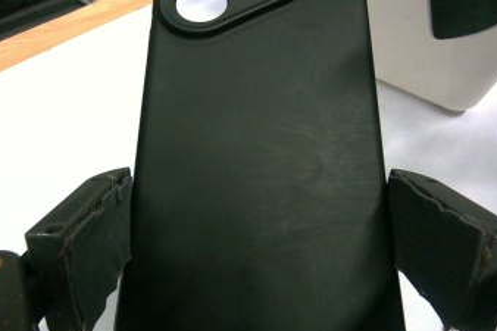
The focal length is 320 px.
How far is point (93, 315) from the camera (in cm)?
7.2
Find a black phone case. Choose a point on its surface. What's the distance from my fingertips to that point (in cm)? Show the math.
Where the fingertips would meet: pixel (257, 195), depth ≈ 11.2 cm
Black phone case: pixel (260, 274), depth ≈ 8.9 cm
Ahead = object depth − fingertip depth = 8.9 − 11.2 = -2.3 cm
Right of the fingertips ≈ -0.1 cm
Down from the fingertips ≈ 2.1 cm
Total distance = √(ahead² + right² + down²) = √((-2.3)² + (-0.1)² + 2.1²) = 3.1 cm
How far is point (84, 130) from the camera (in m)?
0.270
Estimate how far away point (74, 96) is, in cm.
29.5
